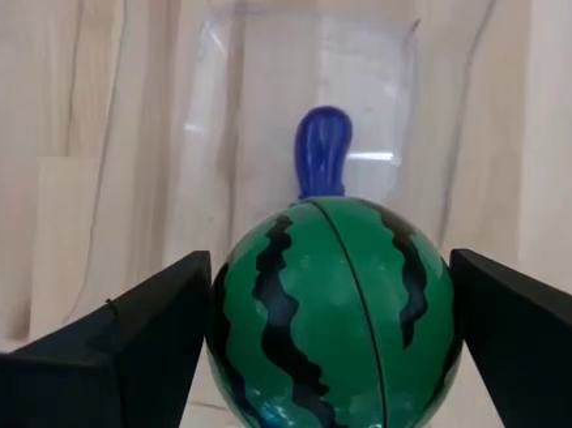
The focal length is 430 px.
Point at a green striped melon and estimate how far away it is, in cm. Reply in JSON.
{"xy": [327, 309], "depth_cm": 7.8}
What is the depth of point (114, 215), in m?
0.258
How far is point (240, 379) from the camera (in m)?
0.081
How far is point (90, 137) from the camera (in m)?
0.258
